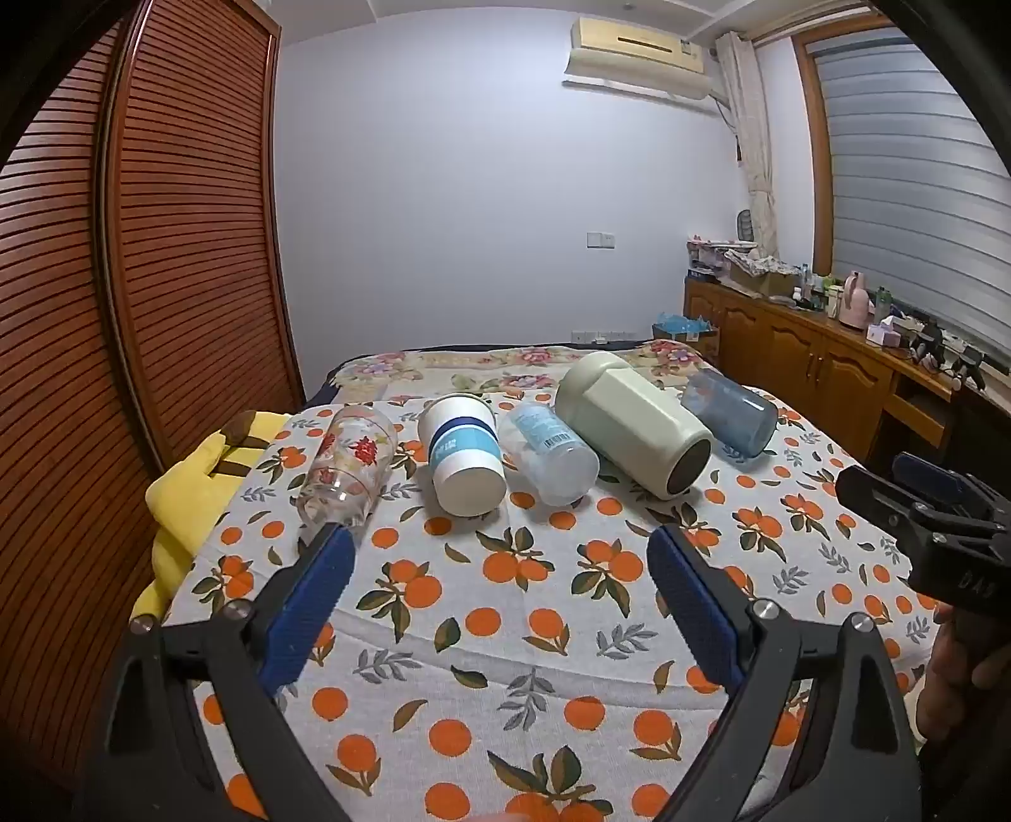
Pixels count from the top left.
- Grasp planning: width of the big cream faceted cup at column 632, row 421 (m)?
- 0.074 meters
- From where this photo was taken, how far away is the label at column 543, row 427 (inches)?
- 12.2 inches
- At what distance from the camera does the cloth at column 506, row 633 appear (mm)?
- 200 millimeters
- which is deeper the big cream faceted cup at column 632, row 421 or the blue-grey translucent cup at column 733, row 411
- The blue-grey translucent cup
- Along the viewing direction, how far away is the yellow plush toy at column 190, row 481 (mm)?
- 411 millimeters
